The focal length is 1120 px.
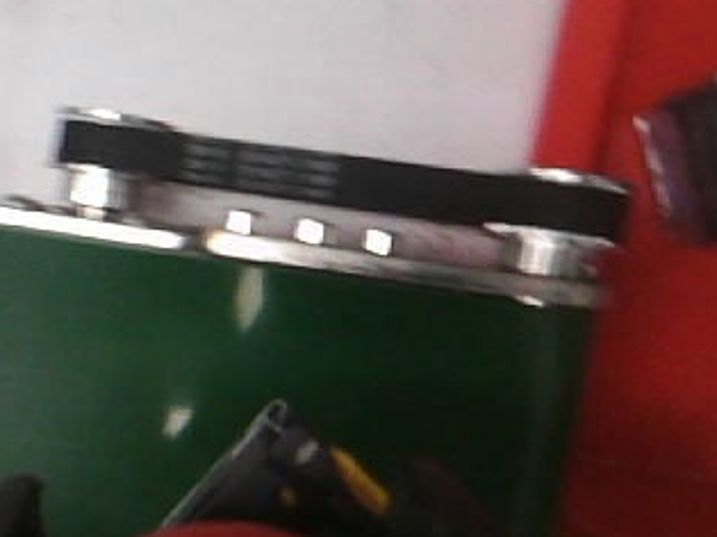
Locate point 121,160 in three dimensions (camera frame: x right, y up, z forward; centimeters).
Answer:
(-5.0, 2.3, 23.2)

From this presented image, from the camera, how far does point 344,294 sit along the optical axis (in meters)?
0.214

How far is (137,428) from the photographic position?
0.210 meters

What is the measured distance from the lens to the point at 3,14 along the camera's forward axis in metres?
0.276

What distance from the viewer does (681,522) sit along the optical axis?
0.271 meters

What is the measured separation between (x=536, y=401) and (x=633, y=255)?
82 mm

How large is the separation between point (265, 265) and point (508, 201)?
48 millimetres

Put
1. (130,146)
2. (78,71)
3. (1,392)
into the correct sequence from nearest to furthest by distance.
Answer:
(1,392)
(130,146)
(78,71)

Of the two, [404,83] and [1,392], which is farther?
[404,83]

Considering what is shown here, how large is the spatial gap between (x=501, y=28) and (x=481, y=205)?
0.086 m

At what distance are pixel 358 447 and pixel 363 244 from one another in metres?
0.039

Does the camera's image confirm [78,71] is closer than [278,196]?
No

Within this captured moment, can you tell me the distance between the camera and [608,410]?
28.6cm

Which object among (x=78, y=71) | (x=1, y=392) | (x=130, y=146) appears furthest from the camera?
(x=78, y=71)

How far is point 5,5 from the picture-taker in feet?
0.906

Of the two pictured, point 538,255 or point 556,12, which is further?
point 556,12

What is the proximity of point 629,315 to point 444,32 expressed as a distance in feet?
0.274

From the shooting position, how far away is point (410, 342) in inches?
8.49

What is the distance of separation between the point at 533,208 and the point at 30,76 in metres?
0.135

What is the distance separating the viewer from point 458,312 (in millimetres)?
217

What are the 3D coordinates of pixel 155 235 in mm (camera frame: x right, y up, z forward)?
(-39, 6, 212)

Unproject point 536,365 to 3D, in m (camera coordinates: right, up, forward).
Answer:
(0.033, -0.018, 0.219)

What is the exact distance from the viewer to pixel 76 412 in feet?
0.686
